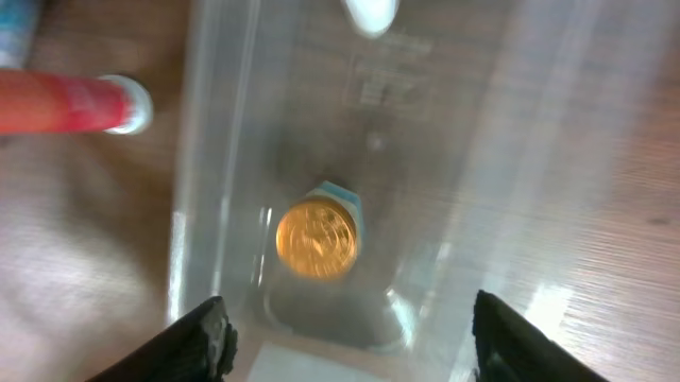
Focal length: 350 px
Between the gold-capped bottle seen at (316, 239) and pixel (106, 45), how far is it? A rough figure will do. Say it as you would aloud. Eighteen centimetres
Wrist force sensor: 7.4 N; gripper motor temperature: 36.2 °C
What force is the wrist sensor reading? The wrist force sensor reads 7.4 N.
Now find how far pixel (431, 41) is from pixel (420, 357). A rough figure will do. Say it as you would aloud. Twenty-one centimetres
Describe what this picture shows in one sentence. A robot's gripper is above a clear plastic container holding a small object with a round gold top, with a red cylindrical object with a white end beside it on a brown surface.
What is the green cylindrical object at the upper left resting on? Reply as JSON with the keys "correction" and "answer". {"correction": "The cylindrical object at the upper left is red, not green.", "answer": "a brown surface"}
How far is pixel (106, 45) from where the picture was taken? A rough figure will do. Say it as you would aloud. Twenty-one centimetres
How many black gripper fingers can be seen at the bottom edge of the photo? Two black gripper fingers can be seen.
